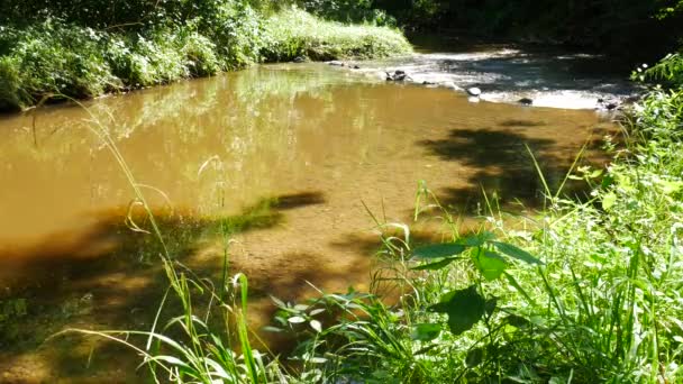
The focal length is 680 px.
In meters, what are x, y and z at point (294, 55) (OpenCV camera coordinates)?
(-1.04, -3.05, 15.19)

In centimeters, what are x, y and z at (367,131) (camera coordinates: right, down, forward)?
(31, -71, 802)

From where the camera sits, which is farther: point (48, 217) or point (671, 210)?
point (48, 217)

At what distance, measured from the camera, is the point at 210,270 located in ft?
13.0

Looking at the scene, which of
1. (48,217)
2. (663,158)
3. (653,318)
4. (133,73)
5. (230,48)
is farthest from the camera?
(230,48)

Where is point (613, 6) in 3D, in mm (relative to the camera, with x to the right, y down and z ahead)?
(5724, -3907, 14305)

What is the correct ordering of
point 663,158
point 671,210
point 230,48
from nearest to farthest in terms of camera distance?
point 671,210
point 663,158
point 230,48

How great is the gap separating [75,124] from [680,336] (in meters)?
7.29

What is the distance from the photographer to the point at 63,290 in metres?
3.68

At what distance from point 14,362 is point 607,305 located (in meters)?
2.43

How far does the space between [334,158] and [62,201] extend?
8.37 feet

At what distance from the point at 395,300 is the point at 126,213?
2378mm

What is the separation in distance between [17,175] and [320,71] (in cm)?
839

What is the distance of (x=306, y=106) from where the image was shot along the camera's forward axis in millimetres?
9562

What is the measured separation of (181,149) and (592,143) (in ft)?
14.7

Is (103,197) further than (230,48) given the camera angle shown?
No

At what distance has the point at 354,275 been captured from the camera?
3883mm

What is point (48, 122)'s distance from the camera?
8.11 m

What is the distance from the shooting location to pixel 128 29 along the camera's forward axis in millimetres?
11422

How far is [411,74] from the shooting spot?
13367 mm

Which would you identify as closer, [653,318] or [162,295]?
[653,318]

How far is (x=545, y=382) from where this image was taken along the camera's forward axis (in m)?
1.96

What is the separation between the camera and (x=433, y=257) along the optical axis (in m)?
1.66
